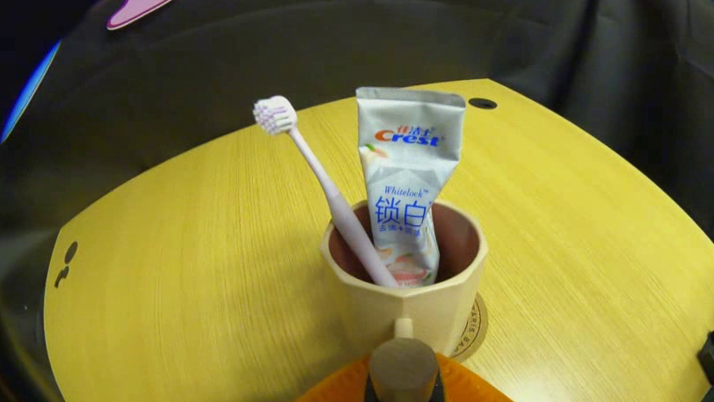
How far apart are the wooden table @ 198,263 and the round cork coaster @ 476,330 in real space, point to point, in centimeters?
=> 27.9 centimeters
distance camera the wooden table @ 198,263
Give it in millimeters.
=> 263 millimeters
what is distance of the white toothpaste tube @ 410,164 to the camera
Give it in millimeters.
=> 119 millimeters
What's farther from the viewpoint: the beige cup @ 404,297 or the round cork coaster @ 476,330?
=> The round cork coaster
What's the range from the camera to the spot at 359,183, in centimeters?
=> 32.3 centimeters
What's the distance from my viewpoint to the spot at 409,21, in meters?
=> 0.384 meters
